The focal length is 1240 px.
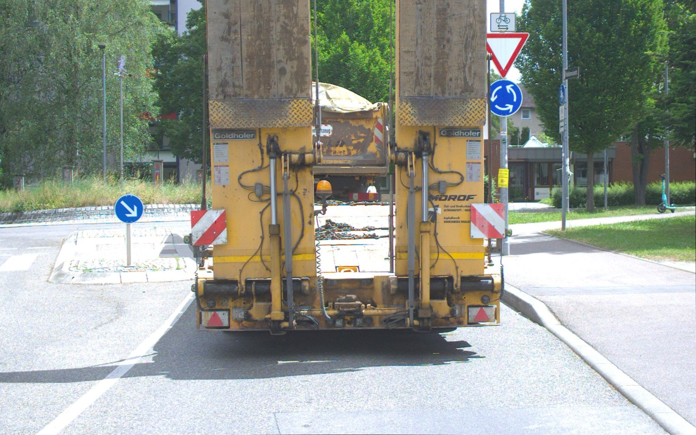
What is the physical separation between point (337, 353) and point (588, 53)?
28.4m

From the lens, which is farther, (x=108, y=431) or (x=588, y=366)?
(x=588, y=366)

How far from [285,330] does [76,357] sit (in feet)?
6.71

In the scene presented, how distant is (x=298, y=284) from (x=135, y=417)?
2311 mm

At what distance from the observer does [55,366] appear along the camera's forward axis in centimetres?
1018

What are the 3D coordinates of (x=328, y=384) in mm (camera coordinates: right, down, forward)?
(-132, 1281, 9367)

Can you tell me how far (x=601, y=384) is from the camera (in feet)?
30.4

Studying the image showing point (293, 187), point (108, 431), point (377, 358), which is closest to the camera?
point (108, 431)

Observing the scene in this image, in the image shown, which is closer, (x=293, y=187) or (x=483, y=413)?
(x=483, y=413)

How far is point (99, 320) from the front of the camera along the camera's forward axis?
43.7 feet

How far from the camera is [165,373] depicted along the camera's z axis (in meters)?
9.81

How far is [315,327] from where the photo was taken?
1019 cm

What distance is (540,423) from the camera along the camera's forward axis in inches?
306

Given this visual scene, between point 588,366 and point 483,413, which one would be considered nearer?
point 483,413

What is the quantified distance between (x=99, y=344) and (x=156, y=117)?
203 ft

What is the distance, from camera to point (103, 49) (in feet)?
201

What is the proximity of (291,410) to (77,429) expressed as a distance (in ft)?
4.68

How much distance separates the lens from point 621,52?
1478 inches

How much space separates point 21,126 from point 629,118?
33.3 meters

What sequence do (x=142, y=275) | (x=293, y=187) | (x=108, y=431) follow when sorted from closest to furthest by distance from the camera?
(x=108, y=431) < (x=293, y=187) < (x=142, y=275)

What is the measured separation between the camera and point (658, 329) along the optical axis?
11.7m

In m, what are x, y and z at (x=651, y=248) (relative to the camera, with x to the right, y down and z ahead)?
(5.13, 0.59, 20.84)

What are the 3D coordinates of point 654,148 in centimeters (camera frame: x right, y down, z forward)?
(1528, -318, 6149)
